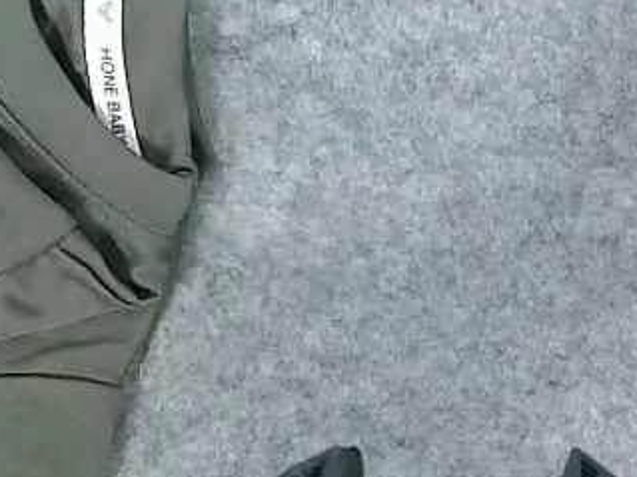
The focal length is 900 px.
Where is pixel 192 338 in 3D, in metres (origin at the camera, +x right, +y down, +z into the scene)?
(-0.039, 0.031, 0.286)

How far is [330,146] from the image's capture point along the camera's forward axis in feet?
0.96

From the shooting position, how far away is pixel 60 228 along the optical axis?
0.28 meters

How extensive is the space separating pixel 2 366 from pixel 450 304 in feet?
0.45

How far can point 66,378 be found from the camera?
0.924 feet

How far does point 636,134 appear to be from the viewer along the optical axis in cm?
30.3

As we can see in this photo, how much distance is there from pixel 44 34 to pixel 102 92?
2.3 centimetres

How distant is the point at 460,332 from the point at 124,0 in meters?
0.14

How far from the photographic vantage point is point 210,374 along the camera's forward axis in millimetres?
286

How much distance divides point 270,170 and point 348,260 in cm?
3.7

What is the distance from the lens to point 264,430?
0.29 metres

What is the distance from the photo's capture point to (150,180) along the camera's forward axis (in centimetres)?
27.0

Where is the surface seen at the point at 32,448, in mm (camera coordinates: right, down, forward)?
(-86, 64, 280)

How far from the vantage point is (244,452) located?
0.938ft

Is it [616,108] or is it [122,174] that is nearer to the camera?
[122,174]

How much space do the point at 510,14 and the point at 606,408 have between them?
0.14 metres

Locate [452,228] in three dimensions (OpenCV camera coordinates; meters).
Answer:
(0.044, -0.004, 0.295)

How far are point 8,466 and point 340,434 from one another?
100mm

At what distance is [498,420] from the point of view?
0.29 m
